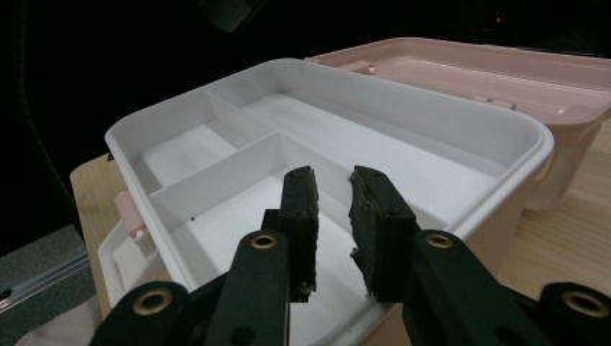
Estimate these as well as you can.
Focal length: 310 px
What distance separates the tray near [461, 108] from the camera, in millimeters? Tell me briefly.
Its depth is about 160 mm.

Distance from point [286, 260] to point [486, 68], in millimeters? Tell me briefly.
About 313 mm apart.

Point [556, 277] is how far from the camera, in millimeters? Tell me briefly.
The camera is 212 mm from point [556, 277].

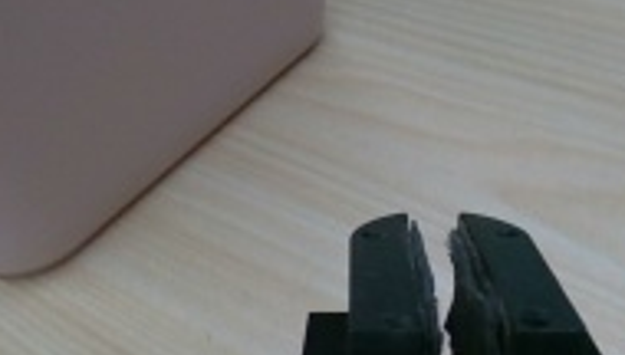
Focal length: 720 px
What distance separates point [268, 31] from the camera, in millimeters? Tell me briefly.
Its depth is about 232 mm.

Distance from point [383, 41] to point [284, 106], in millimeters? Tell me briefly.
About 47 mm apart.

Point [123, 77] is how far from the camera, in millimeters? Tell me briefly.
The camera is 193 mm from point [123, 77].

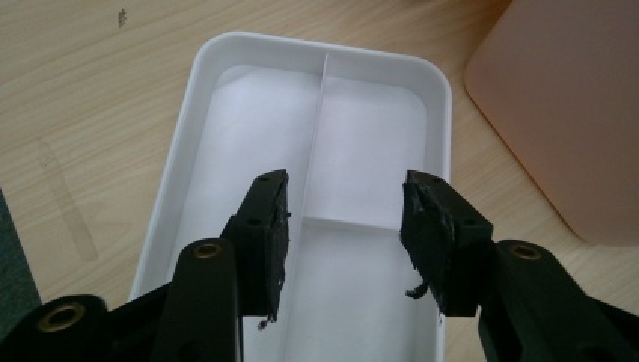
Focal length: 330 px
What distance separates the white tray near [225, 91] from the camera, in millimeters? Tell me briefly.
Its depth is about 223 mm.

Distance from point [53, 147] to point [247, 272], in millimeters? Tell me briefly.
About 208 mm apart.

Point [53, 147] is how far from the camera, in millimeters? Tell me briefly.
The camera is 209 mm from point [53, 147].

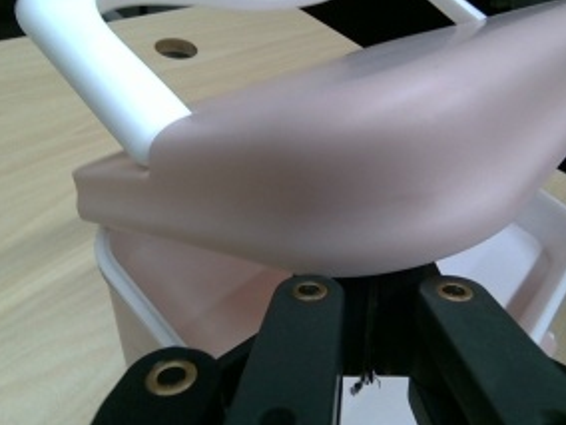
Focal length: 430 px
What distance separates the lid near [375, 162] from the camera, in millimeters? Tell me briefly.
Its depth is about 71 mm.

Distance from point [236, 48] to the lid near [375, 162], in millimeters? Tell me briefly.
About 524 mm apart.

Point [28, 188] is how far from the camera, in millimeters? Tell me briefly.
The camera is 345 mm from point [28, 188].

